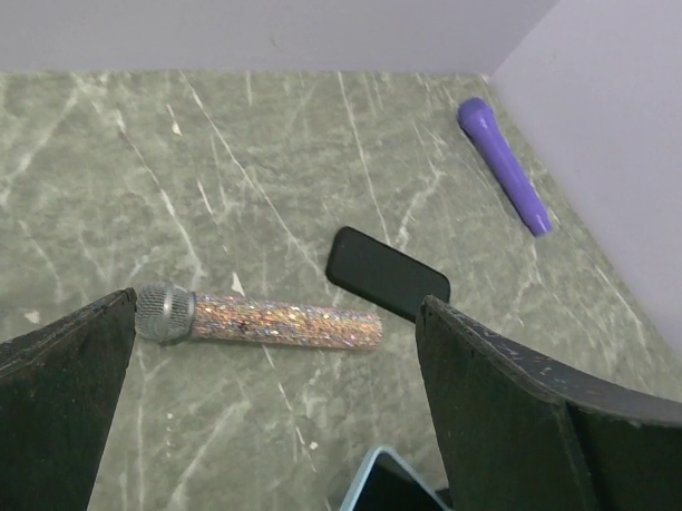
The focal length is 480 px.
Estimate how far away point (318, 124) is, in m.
0.629
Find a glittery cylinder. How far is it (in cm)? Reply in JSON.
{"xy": [231, 318], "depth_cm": 40.4}
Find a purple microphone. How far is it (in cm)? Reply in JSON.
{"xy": [474, 116], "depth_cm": 73.0}
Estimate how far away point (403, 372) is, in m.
0.494
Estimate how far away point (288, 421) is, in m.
0.422
